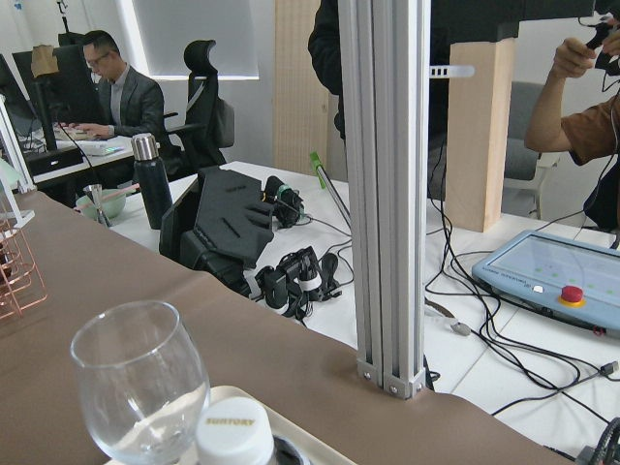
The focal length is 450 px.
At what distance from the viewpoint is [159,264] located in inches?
32.26

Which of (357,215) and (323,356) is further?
(323,356)

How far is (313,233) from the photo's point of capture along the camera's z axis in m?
1.137

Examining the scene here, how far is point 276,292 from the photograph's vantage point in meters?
0.712

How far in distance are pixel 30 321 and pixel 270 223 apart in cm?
45.6

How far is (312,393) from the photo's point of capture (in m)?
0.488

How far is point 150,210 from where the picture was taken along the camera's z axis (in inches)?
45.32

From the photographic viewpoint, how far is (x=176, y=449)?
265 mm

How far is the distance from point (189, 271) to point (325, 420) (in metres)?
0.417

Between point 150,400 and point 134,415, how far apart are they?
0.038 feet

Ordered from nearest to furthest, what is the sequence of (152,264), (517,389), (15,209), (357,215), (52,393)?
(357,215)
(52,393)
(517,389)
(152,264)
(15,209)

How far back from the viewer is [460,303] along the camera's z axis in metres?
0.802

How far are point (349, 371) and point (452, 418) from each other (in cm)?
12.3

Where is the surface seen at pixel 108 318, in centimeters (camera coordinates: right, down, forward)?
(-13.1, 5.6, 28.9)

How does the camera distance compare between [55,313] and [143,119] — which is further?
[143,119]

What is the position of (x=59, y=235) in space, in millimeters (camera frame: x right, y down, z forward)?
(-563, 11, 1001)

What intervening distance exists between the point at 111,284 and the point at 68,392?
0.267 metres

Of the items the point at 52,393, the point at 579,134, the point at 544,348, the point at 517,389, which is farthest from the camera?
the point at 579,134

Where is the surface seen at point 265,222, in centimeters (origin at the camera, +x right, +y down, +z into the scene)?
(-9.4, -1.8, 93.1)

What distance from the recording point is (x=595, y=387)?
59.2 centimetres

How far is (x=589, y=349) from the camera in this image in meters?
0.662

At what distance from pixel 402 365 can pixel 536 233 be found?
2.263 ft

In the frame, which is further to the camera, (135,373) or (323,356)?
(323,356)
